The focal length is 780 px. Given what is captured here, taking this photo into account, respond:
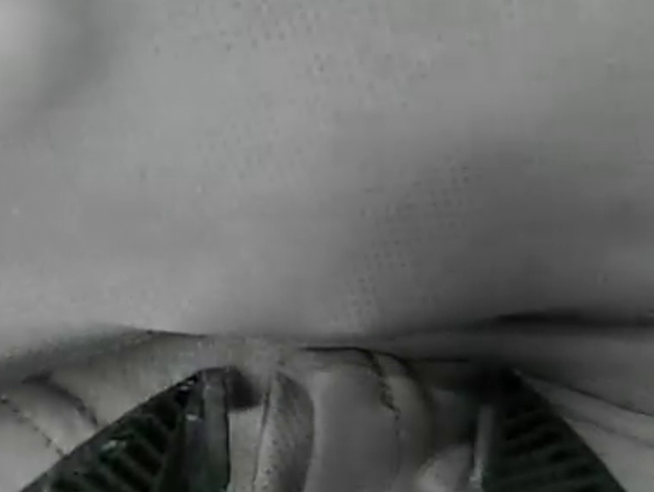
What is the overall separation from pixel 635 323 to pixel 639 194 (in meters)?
0.03

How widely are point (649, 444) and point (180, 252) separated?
98mm

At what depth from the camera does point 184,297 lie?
0.15m

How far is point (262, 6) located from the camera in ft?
0.40

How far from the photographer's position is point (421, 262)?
0.14 m

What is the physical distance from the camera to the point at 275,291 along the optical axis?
0.14 m

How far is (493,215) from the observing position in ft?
0.46

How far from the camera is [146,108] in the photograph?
13.0 centimetres

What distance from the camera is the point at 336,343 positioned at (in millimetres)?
155

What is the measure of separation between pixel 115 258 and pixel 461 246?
64mm

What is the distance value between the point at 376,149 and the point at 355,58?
0.050ft

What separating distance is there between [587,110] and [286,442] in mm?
79

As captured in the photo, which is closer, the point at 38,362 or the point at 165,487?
the point at 165,487

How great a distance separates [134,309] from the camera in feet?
0.50

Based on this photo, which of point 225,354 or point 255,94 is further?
point 225,354

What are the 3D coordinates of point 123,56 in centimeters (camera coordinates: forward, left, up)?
(12.6, 3.3, 3.1)

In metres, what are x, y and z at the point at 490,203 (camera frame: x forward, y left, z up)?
(0.138, -0.028, 0.007)

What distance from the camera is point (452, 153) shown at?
13.2 cm

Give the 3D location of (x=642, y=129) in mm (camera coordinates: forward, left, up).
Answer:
(130, -50, 18)

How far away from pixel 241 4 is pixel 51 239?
0.186 feet
